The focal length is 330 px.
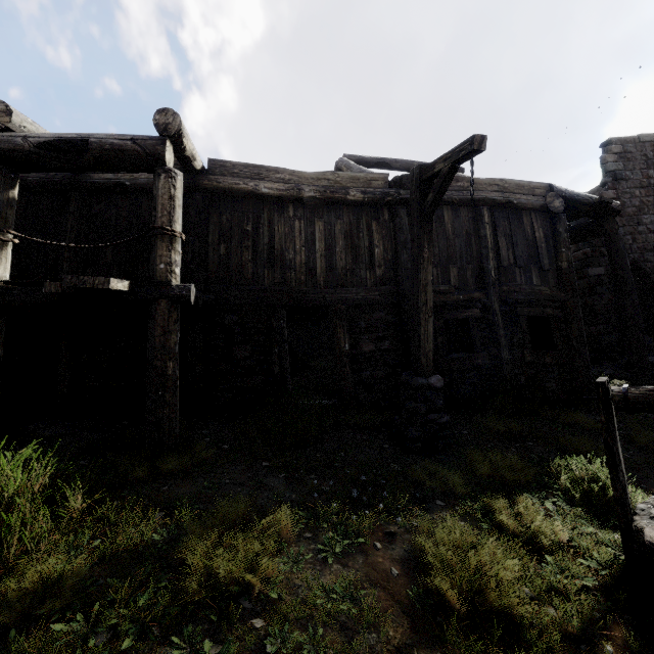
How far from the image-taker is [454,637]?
2400 millimetres

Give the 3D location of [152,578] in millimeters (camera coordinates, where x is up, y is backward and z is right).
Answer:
(-2022, -2625, -1399)

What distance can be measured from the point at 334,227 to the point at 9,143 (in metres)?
5.66

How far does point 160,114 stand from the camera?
4.96 metres

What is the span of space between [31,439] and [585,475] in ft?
26.4

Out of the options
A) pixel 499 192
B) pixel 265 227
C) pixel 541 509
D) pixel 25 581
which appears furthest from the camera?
pixel 499 192

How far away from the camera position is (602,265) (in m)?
14.1

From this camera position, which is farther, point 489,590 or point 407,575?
point 407,575

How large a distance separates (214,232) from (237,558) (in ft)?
20.8

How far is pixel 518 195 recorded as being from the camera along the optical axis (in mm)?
8844

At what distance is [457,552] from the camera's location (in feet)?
10.2

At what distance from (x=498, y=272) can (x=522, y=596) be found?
7647mm

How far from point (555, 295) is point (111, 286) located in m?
10.0

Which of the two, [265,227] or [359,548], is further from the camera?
[265,227]

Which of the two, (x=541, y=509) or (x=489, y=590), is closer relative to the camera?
(x=489, y=590)

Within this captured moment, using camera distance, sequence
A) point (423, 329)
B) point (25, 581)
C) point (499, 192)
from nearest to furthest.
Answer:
point (25, 581) → point (423, 329) → point (499, 192)

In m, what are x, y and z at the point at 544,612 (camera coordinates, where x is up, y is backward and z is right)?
(-2.32, -2.66, 1.77)

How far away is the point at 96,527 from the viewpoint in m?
3.08

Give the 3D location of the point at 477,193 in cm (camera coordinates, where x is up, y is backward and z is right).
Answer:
(350, -859, 396)

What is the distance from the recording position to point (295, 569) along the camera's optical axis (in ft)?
9.29

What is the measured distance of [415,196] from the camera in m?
5.53

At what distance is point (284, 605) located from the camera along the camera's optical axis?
2461 mm

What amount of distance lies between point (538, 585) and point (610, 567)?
85 cm
